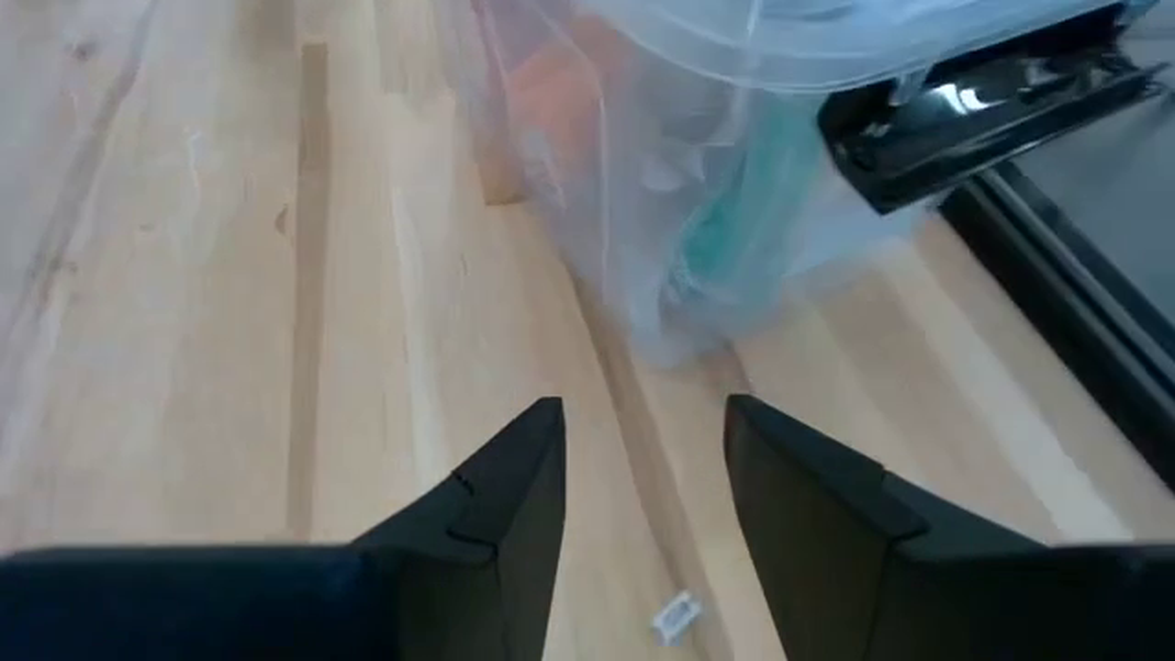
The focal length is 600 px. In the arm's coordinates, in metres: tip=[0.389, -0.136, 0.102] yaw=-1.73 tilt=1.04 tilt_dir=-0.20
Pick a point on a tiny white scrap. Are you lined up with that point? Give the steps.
Tiny white scrap: at (680, 614)
Where the gripper would land, going straight down: (597, 598)
Error right in the image ≈ 0.027 m
Error up in the image ≈ -0.004 m
Image right, in the arm's axes = (cos(yaw), sin(yaw)) = (cos(-1.73), sin(-1.73)) = (-0.159, -0.987)
Image up, in the arm's axes = (-sin(yaw), cos(yaw)) = (0.987, -0.159)
Move = error right × image right + error up × image up = 0.027 × (-0.159, -0.987) + (-0.004) × (0.987, -0.159) = (-0.008, -0.026) m
Target = tip + move = (0.389, -0.136) + (-0.008, -0.026) = (0.381, -0.162) m
Length of the move = √((-0.008)² + (-0.026)²) = 0.027 m
Lined up (within 0.02 m)? 0.027 ≥ 0.02, so no
